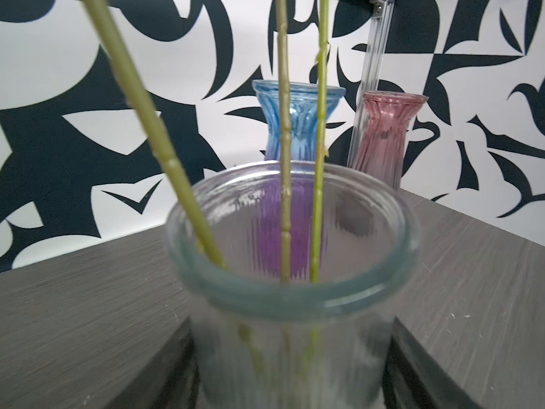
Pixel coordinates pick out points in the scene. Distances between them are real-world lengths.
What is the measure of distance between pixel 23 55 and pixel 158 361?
39.1cm

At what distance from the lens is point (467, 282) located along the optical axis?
0.31 m

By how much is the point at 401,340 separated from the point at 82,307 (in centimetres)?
32.8

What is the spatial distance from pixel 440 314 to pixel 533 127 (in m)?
0.42

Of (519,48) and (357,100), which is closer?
(519,48)

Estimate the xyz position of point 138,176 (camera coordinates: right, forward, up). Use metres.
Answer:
(-0.222, 0.395, 0.045)

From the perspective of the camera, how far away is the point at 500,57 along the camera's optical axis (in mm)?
409

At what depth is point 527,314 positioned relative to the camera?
266 millimetres

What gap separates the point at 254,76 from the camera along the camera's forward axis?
0.45m

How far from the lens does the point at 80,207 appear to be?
366 mm

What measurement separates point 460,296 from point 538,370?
0.284ft

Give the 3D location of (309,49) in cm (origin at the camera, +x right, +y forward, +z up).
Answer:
(8.3, 49.6, 32.6)

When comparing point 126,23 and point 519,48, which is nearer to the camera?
point 126,23

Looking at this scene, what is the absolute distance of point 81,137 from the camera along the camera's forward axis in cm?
33.8

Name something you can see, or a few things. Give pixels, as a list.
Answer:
- three-rose clear ribbed glass vase (342, 304)

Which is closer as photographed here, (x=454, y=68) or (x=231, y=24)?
(x=231, y=24)

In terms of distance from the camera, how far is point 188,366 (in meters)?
0.08

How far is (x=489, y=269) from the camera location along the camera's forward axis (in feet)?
1.09
